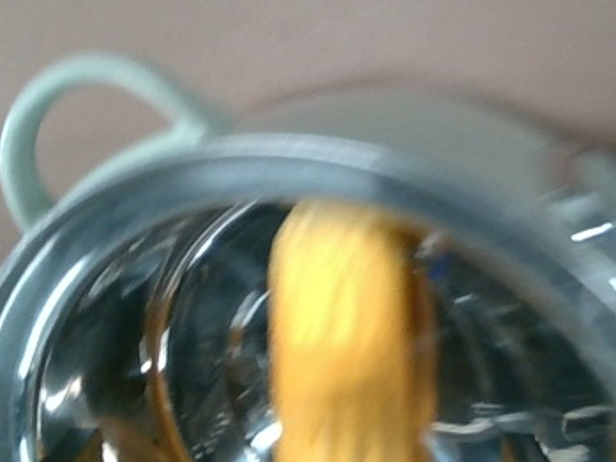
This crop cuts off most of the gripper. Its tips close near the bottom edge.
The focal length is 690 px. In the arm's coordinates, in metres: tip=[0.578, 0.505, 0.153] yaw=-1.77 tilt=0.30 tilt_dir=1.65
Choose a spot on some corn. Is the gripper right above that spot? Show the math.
Corn: pixel (352, 383)
Spot straight below the gripper: (356, 376)
Gap right in the image ≈ -0.002 m
Gap up in the image ≈ -0.002 m
Image right, in the arm's axes = (cos(yaw), sin(yaw)) = (cos(-1.77), sin(-1.77)) = (-0.198, -0.980)
Image up, in the arm's axes = (-sin(yaw), cos(yaw)) = (0.980, -0.198)
Move = gap right × image right + gap up × image up = -0.002 × (-0.198, -0.980) + (-0.002) × (0.980, -0.198) = (-0.002, 0.002) m
New position = tip + move = (0.578, 0.505) + (-0.002, 0.002) = (0.576, 0.507) m
Length of the move = √((-0.002)² + 0.002²) = 0.003 m
Lined up (within 0.02 m)? 0.003 < 0.02, so yes
